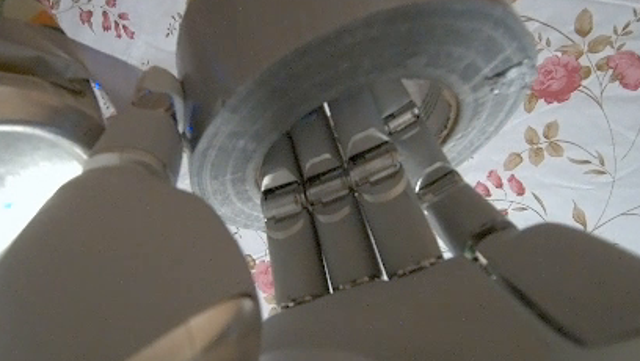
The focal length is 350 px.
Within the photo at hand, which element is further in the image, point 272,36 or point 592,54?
point 592,54

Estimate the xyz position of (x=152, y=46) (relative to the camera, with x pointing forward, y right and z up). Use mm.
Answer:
(507, -255, 186)

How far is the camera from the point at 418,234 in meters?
0.09

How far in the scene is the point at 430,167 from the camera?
10.9cm

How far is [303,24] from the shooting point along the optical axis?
0.273 feet

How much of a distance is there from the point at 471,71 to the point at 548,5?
1.336ft

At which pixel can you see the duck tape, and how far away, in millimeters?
(352, 74), 94 millimeters

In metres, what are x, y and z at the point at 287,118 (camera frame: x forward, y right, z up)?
(0.098, -0.010, 0.016)

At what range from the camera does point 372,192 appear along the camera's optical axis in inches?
3.87

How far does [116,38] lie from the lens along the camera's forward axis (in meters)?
0.52

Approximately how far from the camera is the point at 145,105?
8.8 centimetres

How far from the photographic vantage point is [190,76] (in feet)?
0.32

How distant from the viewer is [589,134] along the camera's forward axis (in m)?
0.43

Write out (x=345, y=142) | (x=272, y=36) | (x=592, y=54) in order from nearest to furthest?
(x=272, y=36) < (x=345, y=142) < (x=592, y=54)

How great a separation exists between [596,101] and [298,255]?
1.517 ft

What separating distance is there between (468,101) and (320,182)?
0.05 metres

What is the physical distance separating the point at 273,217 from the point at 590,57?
462 mm
